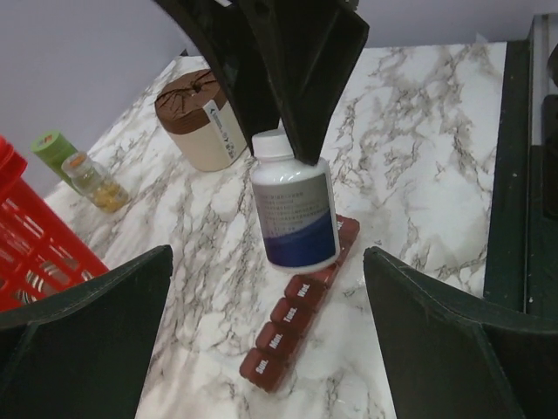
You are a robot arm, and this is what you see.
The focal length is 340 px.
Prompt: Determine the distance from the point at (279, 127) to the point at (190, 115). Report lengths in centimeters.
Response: Close to 27.1 cm.

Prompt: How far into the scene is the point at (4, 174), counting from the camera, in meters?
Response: Around 0.241 m.

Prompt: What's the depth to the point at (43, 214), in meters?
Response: 0.283 m from the camera.

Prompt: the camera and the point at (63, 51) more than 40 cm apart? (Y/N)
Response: Y

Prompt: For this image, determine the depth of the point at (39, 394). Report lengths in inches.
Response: The depth is 2.8 in.

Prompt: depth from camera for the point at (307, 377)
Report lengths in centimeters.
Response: Maybe 32.1 cm.

